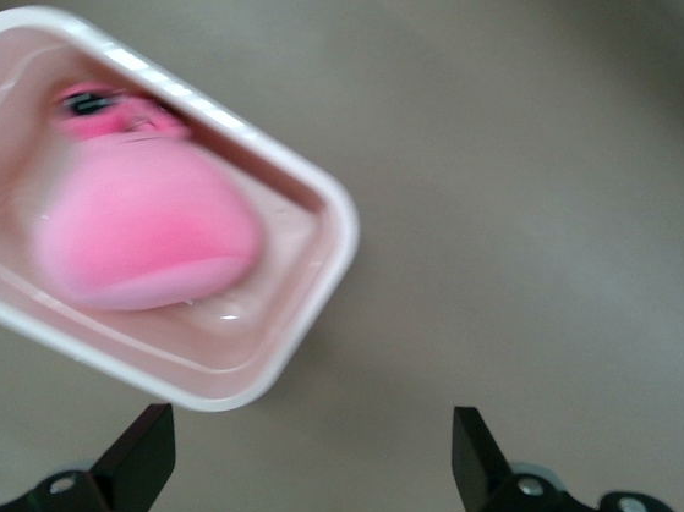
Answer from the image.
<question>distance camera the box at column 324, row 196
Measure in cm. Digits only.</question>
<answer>47.8</answer>
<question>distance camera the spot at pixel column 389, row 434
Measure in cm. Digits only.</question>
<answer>61.1</answer>
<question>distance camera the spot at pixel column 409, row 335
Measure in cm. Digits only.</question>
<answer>58.8</answer>
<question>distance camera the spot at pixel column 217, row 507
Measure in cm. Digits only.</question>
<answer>60.4</answer>
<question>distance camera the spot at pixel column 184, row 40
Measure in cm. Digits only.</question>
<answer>49.2</answer>
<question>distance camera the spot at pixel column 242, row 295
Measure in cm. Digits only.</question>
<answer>54.4</answer>
